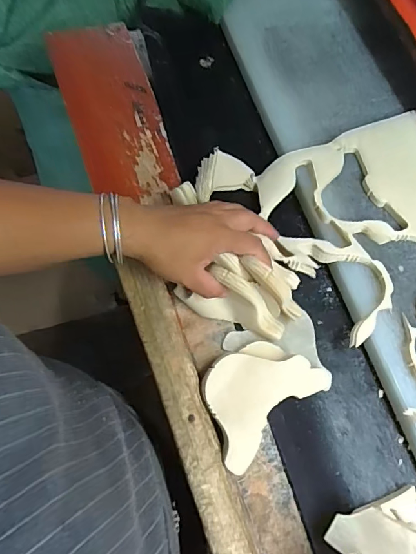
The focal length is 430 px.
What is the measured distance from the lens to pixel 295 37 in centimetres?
61.6

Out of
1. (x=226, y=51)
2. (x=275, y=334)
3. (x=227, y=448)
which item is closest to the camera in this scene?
(x=227, y=448)

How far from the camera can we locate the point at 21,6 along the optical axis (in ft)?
2.363

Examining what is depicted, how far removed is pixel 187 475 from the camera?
0.391 meters

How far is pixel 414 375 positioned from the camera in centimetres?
43.6

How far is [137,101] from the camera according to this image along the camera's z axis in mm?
586

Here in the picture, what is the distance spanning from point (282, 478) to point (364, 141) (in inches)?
16.22

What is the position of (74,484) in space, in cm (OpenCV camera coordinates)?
(-6.4, 10.4, 23.2)

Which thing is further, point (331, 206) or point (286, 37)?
point (286, 37)

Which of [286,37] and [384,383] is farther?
[286,37]

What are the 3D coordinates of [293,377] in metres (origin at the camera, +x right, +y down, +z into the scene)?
(0.093, 0.105, 0.445)

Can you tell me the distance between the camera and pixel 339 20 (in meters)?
0.629

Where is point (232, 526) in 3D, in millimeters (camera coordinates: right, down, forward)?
(25, 216, 377)

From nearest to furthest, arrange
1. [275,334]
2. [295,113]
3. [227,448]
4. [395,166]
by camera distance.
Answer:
[227,448] → [275,334] → [395,166] → [295,113]

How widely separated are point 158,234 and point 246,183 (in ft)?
0.633

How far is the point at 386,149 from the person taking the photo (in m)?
0.526

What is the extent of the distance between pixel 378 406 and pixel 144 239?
311 mm

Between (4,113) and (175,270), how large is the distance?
4.270ft

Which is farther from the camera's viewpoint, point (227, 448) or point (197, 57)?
point (197, 57)

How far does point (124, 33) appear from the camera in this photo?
0.624m

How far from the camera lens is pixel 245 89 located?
63.3 centimetres

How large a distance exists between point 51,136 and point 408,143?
0.829 metres

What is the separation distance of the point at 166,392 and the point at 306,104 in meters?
0.417
